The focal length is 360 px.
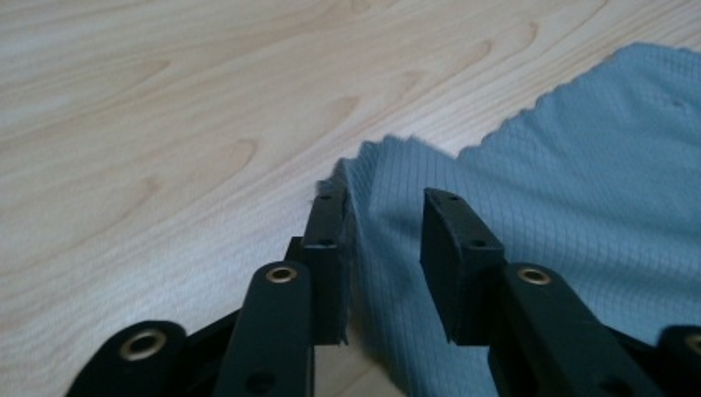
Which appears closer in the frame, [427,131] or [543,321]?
[543,321]

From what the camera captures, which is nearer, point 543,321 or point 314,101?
point 543,321

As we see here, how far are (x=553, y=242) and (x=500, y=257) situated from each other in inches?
2.14

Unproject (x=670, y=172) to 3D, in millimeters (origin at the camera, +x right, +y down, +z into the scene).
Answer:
(141, -12, 157)

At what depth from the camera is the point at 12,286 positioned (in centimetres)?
12.1

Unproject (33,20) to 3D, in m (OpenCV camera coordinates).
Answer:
(-0.158, -0.089, 0.178)

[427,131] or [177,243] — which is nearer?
[177,243]

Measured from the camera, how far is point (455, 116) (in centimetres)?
16.6

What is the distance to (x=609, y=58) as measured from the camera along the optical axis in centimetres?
19.0

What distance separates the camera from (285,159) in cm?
15.0

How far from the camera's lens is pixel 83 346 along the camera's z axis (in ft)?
0.373

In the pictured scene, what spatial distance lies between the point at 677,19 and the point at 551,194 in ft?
0.524

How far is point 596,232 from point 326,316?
9.9 cm

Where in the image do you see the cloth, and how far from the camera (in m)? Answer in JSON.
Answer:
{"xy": [577, 166], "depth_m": 0.156}

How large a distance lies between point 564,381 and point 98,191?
0.519 feet

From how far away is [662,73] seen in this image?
7.34 inches

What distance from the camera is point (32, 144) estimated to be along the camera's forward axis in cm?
14.6

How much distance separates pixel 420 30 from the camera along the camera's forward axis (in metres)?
0.192
